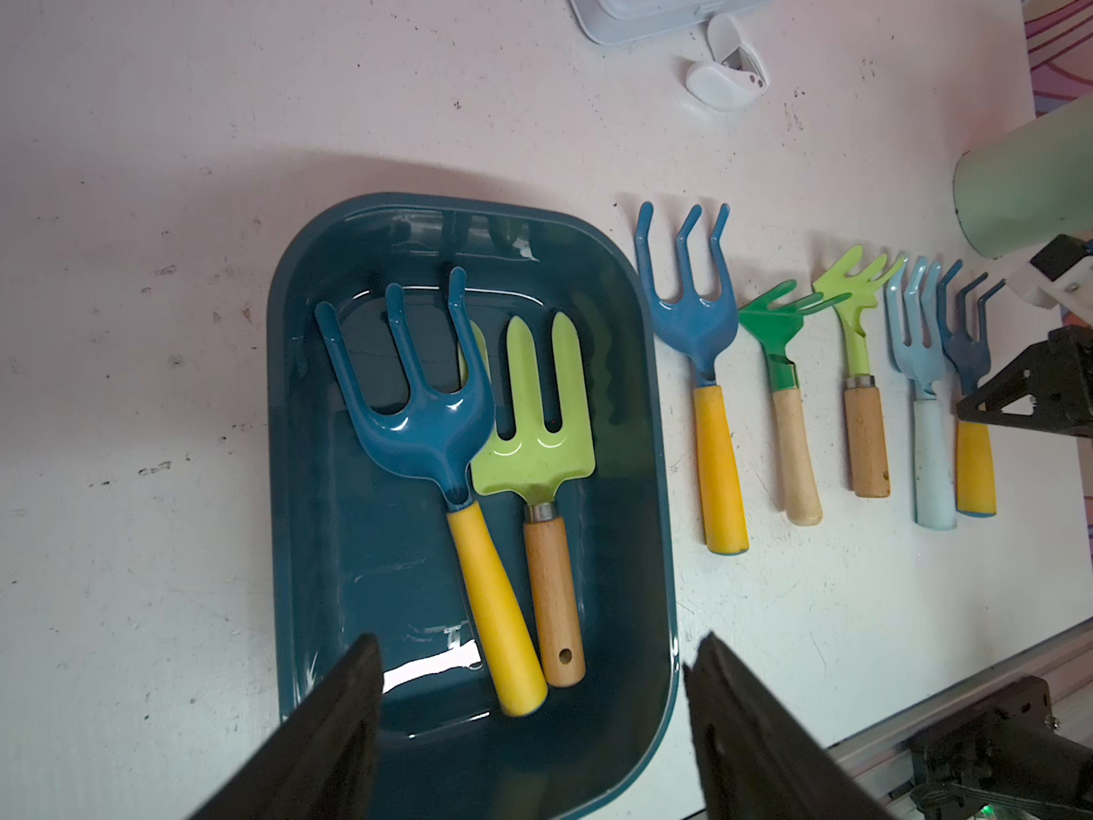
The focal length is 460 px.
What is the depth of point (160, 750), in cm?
19.2
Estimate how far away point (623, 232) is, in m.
0.302
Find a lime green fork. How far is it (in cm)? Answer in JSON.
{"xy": [540, 439], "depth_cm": 25.4}
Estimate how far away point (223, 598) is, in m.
0.204
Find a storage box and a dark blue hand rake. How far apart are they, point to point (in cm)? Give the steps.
Storage box: at (366, 568), depth ≈ 22.5 cm
Dark blue hand rake: at (417, 426), depth ≈ 22.7 cm
Difference in the image plane ≈ 7.0 cm
Depth difference = 22.7 - 22.5 = 0.2 cm
Total distance = √(difference in the image plane² + depth difference²) = √(7.0² + 0.2²) = 7.0 cm
